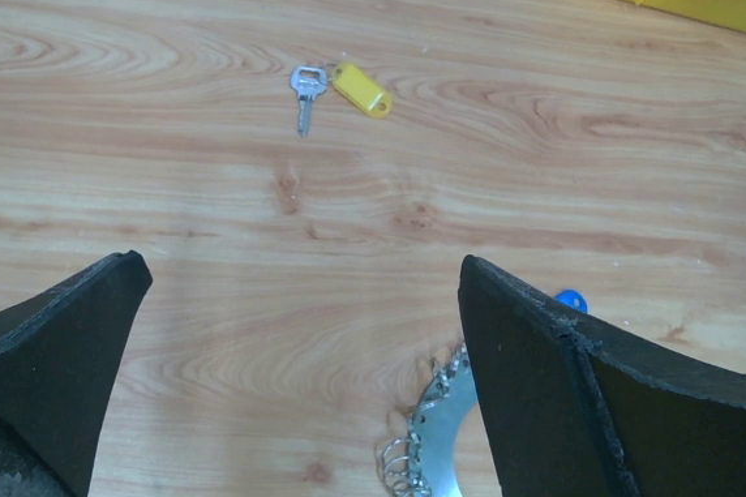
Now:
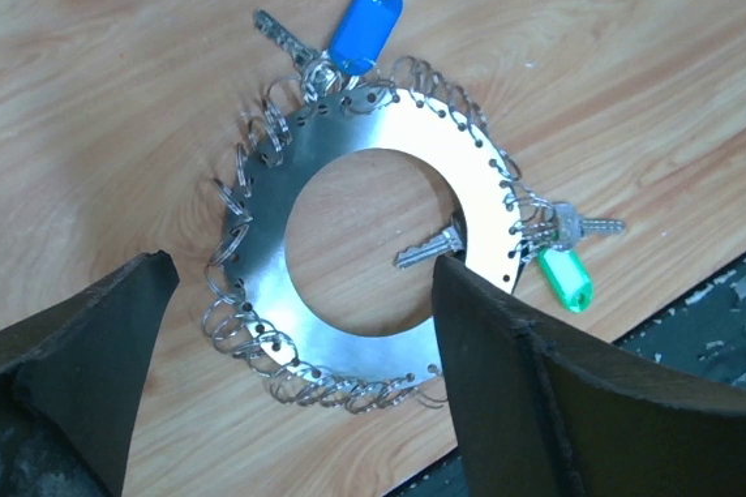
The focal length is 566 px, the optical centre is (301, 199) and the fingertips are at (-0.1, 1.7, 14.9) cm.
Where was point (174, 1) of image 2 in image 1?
[450, 249]
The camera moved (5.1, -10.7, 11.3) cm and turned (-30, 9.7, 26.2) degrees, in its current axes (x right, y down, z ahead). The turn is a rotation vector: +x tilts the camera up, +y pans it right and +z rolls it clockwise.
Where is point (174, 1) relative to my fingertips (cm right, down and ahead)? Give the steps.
Same point in image 1: (450, 249)
Lens distortion: small
Corrected for the turn = (450, 249) rotated by (30, -9.7, -26.2) degrees = (299, -109)
Disparity in x = 299 - 174 = 125 px
Pixels from centre = 299 - 301 = -2 px
Depth = (focal length · move right - pixels from centre · move ahead) / disparity = (566 · 5.1 - (-2) · 11.3) / 125 = (2886.6 - (-22.6)) / 125 = 2909.2 / 125 = 23.3 cm
Right of the camera = (x - centre x) · depth / focal length = (174 - 301) · 23.3 / 566 = -5.2 cm
Down from the camera = (y - centre y) · depth / focal length = (1 - 199) · 23.3 / 566 = -8.2 cm
Offset = (right, down, depth) - fingertips = (-5.2, -8.2, 23.3) - (-0.1, 1.7, 14.9) = (-5.1, -9.9, 8.4) cm
Between the fingers? no
